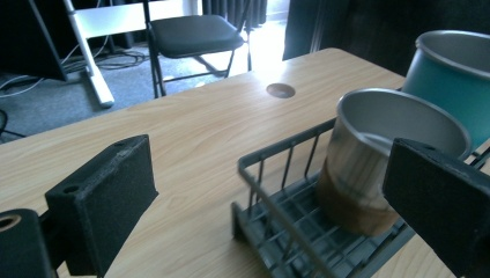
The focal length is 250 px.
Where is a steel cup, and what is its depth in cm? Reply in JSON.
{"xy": [381, 151], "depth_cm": 13.7}
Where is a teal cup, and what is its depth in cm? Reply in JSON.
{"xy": [457, 74], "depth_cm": 16.1}
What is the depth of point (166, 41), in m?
0.987
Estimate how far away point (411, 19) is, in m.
1.145
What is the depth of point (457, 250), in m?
0.066
